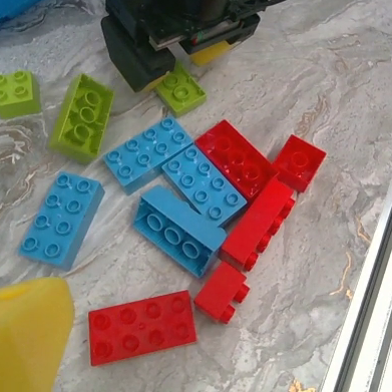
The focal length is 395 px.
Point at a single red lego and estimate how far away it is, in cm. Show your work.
Pixel: (140, 325)
Edges: (89, 339), (193, 316)
Span in pixels = √((193 - 89)² + (339 - 316)²) = 107 px
Physical span ≈ 6.4 cm
Depth = focal length × physical span / span in pixels = 395 × 6.4 / 107 = 23.6 cm
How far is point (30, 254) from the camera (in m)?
0.260
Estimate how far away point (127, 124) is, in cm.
33.5
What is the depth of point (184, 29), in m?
0.262
